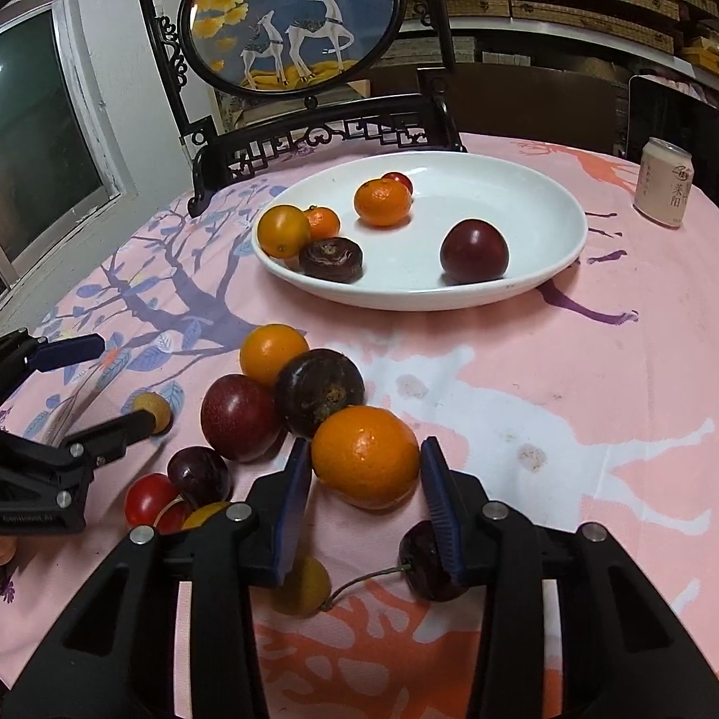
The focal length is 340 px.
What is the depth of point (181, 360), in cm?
20.5
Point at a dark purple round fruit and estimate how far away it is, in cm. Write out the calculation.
Pixel: (317, 390)
Edges: (278, 414), (354, 364)
Size in pixels = √((354 − 278)² + (414 − 364)²) = 91 px
Actual size ≈ 4.0 cm
Depth = focal length × actual size / size in pixels = 340 × 4.0 / 91 = 14.9 cm
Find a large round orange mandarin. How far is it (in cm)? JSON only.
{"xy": [365, 456], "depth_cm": 10.7}
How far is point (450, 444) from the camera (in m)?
0.142
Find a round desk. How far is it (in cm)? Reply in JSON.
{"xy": [650, 387], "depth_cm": 13.5}
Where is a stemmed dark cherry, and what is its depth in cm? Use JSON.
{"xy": [425, 563], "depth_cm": 9.4}
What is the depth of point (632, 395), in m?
0.136
